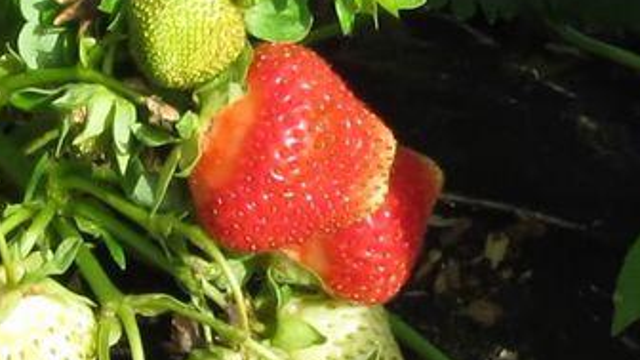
**How wide is the red ripe strawberry at 290,155, so I know how far to open the claw in cm?**
Roughly 3.9 cm.

**What's the camera depth reading for the red ripe strawberry at 290,155 in cm?**
Roughly 59.5 cm.

